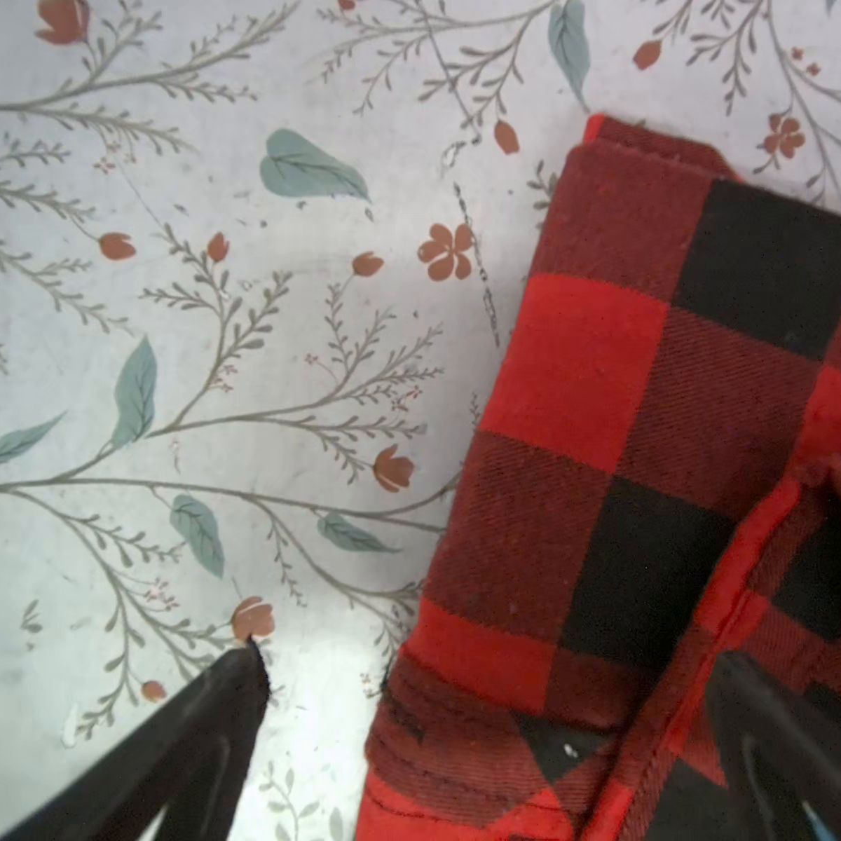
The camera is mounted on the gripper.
Aligning the claw with the plaid shirt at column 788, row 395 in the gripper frame takes 76 mm to the right and 38 mm up.
Along where the gripper points, the separation between its tips and the plaid shirt is 47 mm.
